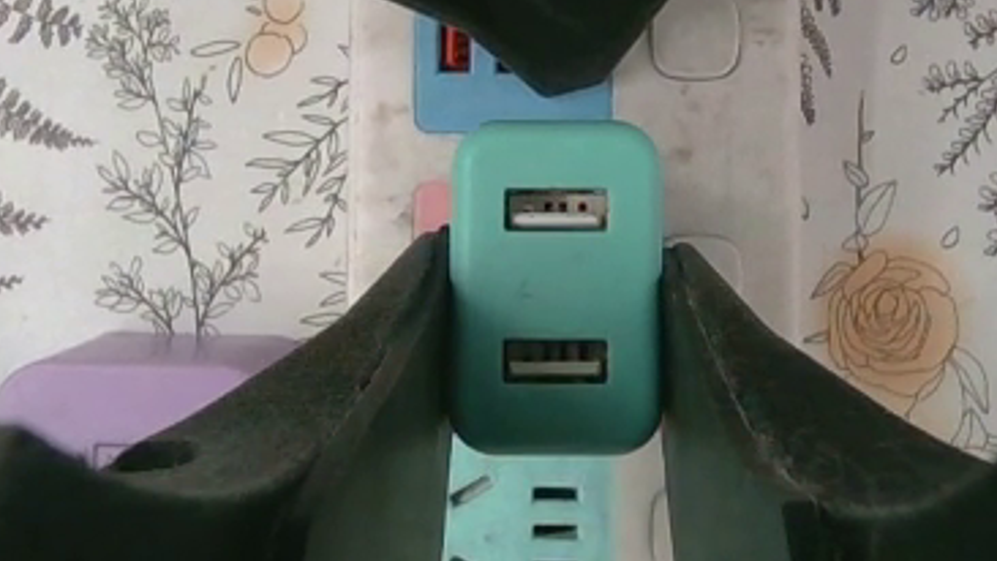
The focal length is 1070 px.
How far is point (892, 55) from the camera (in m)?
0.214
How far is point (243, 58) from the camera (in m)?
0.213
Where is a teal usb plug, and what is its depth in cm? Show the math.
Position in the image: (557, 200)
Edges: (555, 123), (555, 453)
Size in pixels = 453 - 123 = 330 px
True size: about 3.9 cm
Depth = focal length * true size / size in pixels = 1070 * 3.9 / 330 = 12.6 cm
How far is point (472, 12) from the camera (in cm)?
15.0
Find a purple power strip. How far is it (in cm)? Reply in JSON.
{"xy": [110, 390], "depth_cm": 17.9}
